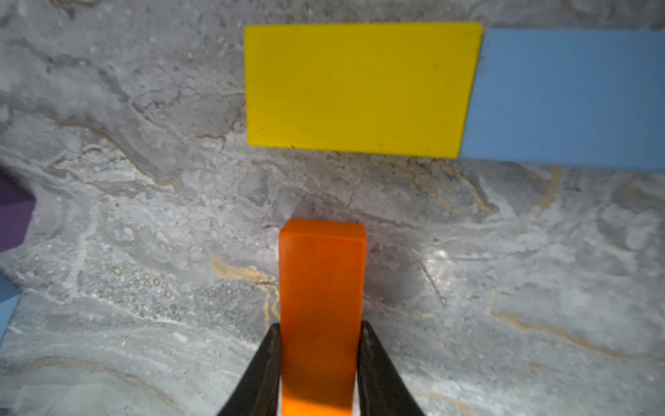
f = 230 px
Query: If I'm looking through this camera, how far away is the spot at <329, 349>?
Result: 8.2 cm
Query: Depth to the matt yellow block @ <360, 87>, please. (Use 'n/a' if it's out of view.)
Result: 6.0 cm
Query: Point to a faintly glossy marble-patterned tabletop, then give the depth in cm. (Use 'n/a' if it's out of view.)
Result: <125, 251>, 10.4 cm
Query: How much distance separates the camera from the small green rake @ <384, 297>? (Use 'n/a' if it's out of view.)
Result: n/a
